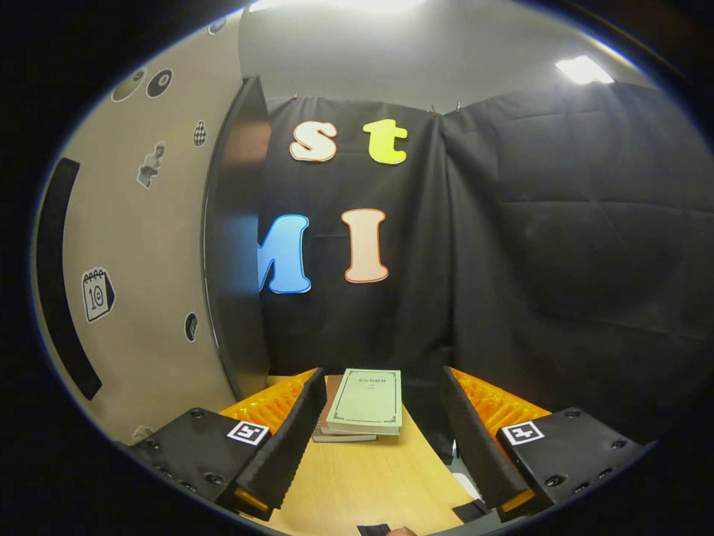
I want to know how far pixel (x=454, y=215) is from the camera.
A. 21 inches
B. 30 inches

B

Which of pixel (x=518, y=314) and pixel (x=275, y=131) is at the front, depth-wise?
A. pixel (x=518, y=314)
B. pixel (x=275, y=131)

A

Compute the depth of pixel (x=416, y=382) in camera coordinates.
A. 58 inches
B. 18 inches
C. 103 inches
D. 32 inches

D

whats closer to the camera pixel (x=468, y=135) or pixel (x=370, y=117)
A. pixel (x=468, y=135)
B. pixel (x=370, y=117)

A

